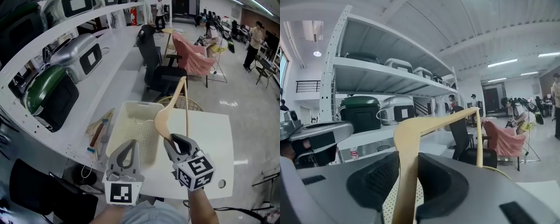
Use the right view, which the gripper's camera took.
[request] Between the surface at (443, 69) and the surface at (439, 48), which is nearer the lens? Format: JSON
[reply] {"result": "surface at (443, 69)"}
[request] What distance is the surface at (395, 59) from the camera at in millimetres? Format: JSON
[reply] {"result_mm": 746}
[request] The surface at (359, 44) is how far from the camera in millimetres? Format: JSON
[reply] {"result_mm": 583}
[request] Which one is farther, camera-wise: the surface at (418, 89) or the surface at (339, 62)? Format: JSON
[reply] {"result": "surface at (418, 89)"}
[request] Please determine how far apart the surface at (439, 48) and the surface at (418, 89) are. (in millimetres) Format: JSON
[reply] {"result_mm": 1941}
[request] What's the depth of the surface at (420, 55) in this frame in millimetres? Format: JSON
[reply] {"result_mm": 985}
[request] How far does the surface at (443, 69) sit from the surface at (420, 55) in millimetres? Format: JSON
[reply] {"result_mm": 635}
